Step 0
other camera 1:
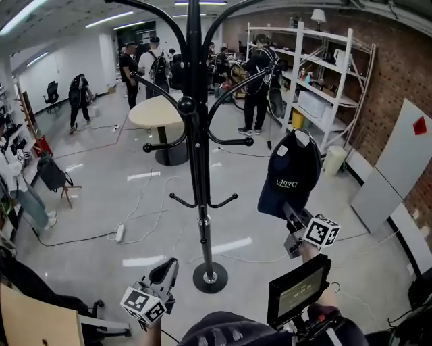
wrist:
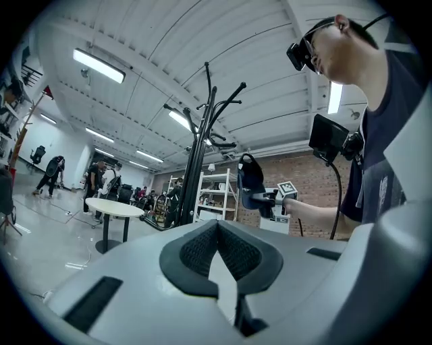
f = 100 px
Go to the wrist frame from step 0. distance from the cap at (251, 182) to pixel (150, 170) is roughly 6.14 m
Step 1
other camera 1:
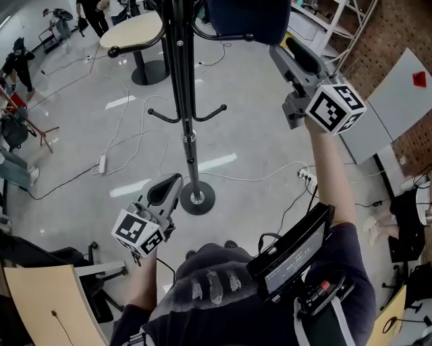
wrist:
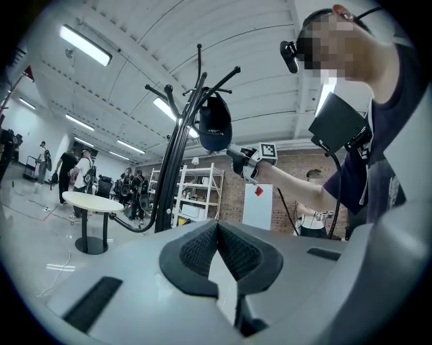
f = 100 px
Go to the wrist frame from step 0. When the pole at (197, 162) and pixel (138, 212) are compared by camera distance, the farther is pixel (138, 212).
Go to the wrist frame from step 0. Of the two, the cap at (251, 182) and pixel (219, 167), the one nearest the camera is the cap at (251, 182).
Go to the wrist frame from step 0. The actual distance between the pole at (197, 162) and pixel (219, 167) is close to 3.26 m.
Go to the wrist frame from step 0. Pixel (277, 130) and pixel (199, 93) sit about 1.88 m from each other.
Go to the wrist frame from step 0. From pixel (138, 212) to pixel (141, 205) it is 2.79 m.
